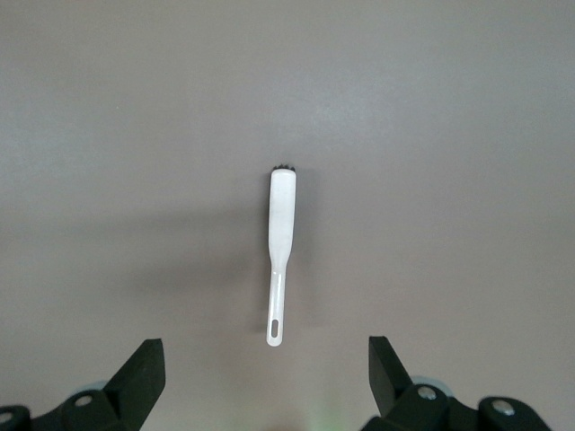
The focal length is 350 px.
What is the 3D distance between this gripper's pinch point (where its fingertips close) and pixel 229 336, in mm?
504

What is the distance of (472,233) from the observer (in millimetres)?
600

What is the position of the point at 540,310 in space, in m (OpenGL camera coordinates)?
(0.459, -0.171, -0.630)

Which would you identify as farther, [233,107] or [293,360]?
[293,360]

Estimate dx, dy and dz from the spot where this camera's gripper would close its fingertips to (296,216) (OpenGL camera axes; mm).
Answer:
(21, 60, -427)

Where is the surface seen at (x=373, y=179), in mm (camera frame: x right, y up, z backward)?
(139, 63, -580)

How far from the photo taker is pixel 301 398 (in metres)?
0.658

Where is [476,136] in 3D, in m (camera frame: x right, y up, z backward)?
(0.308, 0.133, -0.569)

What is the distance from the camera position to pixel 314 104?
55.6 centimetres

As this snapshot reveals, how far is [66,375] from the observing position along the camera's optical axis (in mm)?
642

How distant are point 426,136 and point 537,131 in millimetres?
186

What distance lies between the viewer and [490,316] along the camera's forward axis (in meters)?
0.631

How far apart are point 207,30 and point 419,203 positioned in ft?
1.446

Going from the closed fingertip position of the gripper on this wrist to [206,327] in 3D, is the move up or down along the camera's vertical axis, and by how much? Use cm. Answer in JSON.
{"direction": "down", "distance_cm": 14.0}

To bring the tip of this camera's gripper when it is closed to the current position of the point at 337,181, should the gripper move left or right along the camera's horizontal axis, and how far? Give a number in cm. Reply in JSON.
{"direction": "right", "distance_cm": 9.0}

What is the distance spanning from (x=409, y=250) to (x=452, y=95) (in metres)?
0.265

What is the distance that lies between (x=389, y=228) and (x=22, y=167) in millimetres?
623

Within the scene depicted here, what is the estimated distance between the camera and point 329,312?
0.626m

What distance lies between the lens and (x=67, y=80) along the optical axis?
0.545m

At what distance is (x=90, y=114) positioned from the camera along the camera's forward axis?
0.555 meters

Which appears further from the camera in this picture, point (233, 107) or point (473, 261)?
point (473, 261)

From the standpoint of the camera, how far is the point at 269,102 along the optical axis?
1.820 ft

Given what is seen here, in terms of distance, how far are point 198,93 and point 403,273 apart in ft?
1.510

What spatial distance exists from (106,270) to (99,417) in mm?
576
